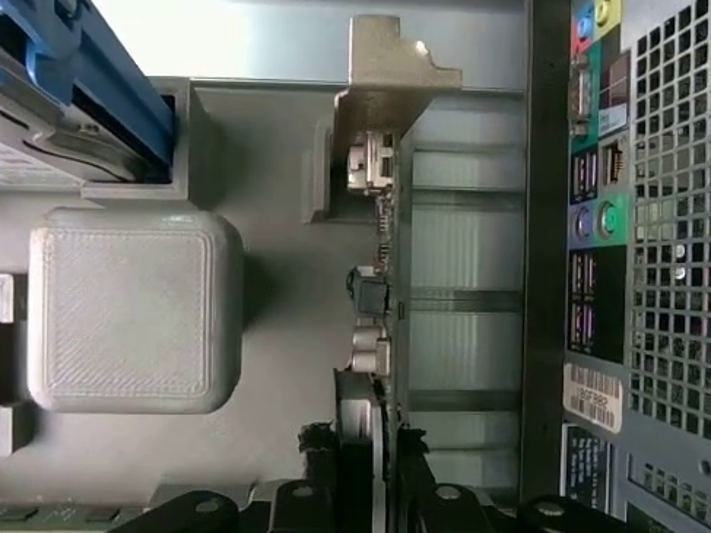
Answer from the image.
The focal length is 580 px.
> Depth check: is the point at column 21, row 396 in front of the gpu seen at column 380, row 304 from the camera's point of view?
No
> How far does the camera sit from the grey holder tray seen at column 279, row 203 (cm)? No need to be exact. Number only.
22
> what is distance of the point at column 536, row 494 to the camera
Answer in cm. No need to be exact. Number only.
22
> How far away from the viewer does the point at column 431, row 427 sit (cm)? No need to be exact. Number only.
23
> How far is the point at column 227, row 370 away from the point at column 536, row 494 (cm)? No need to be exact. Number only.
18
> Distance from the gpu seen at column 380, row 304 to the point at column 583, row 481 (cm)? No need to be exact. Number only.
12
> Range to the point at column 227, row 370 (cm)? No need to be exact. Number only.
8
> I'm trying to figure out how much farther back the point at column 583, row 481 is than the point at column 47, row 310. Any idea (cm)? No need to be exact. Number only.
14
